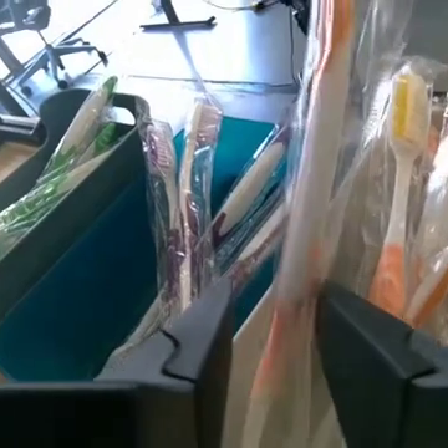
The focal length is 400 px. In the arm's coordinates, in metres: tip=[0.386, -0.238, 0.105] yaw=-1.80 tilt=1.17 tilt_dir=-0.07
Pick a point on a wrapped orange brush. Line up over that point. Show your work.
Wrapped orange brush: pixel (314, 163)
Spot straight below the gripper: (306, 338)
Error right in the image ≈ 0.018 m
Error up in the image ≈ 0.015 m
Image right, in the arm's axes = (cos(yaw), sin(yaw)) = (cos(-1.80), sin(-1.80)) = (-0.227, -0.974)
Image up, in the arm's axes = (-sin(yaw), cos(yaw)) = (0.974, -0.227)
Move = error right · image right + error up · image up = 0.018 · (-0.227, -0.974) + 0.015 · (0.974, -0.227) = (0.011, -0.021) m
Target = tip + move = (0.386, -0.238) + (0.011, -0.021) = (0.397, -0.259) m
Length of the move = √(0.011² + (-0.021)²) = 0.024 m
Lined up before the move (within 0.02 m)? 0.024 ≥ 0.02, so no
